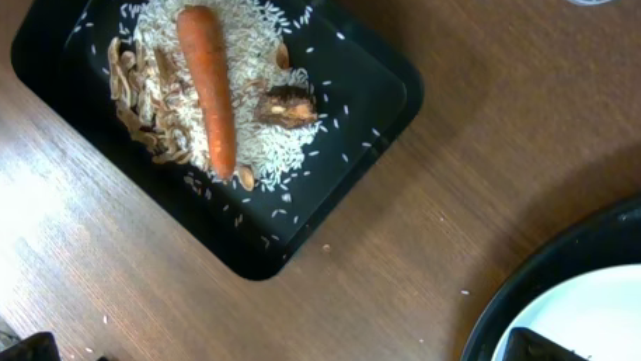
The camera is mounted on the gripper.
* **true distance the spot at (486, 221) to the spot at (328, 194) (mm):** 114
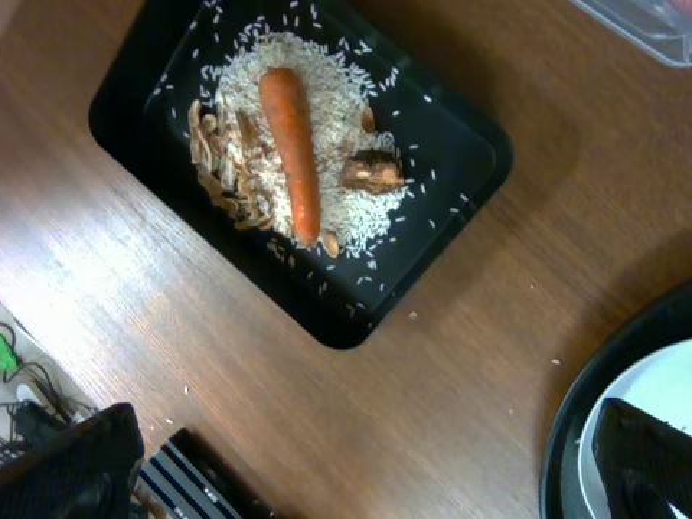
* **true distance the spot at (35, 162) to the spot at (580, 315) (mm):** 475
